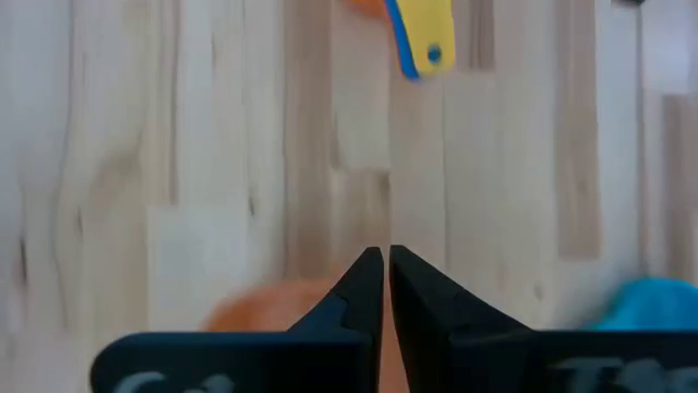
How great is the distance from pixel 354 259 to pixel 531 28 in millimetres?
241

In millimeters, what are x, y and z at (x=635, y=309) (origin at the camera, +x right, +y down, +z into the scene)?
(211, 82, 261)

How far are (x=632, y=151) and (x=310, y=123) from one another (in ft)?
0.892

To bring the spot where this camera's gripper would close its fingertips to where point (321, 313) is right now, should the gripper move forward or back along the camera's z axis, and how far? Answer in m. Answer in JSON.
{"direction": "back", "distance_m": 0.044}

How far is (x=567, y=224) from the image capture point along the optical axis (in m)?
0.286

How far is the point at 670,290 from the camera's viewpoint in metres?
0.266

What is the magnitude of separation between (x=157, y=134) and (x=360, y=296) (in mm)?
243

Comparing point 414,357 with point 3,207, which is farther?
point 3,207

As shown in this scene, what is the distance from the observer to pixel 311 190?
266 mm

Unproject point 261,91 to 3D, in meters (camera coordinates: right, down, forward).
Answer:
(-0.069, -0.082, 0.266)

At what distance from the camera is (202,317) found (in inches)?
9.91

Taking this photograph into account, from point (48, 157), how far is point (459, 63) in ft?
1.029

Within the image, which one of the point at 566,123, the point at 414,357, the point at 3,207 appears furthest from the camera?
the point at 566,123

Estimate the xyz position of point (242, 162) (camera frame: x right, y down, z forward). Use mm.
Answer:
(-81, -28, 261)

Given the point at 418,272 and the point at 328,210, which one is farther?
the point at 328,210

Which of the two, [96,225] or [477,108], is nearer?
[96,225]

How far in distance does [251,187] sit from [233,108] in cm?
6.0

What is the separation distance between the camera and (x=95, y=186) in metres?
0.249

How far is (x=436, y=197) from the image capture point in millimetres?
275

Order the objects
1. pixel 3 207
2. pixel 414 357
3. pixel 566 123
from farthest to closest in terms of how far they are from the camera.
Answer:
pixel 566 123
pixel 3 207
pixel 414 357

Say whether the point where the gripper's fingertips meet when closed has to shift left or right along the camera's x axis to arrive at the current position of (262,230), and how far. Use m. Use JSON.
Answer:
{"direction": "left", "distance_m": 0.076}

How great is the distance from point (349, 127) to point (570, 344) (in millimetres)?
248

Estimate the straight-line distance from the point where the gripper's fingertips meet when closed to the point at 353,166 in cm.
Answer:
16.7

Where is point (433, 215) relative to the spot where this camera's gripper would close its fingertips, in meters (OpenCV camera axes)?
(0.053, -0.007, 0.165)

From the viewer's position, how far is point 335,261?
0.264 m

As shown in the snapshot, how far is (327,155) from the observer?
0.269 meters

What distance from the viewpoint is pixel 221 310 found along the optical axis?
182 millimetres
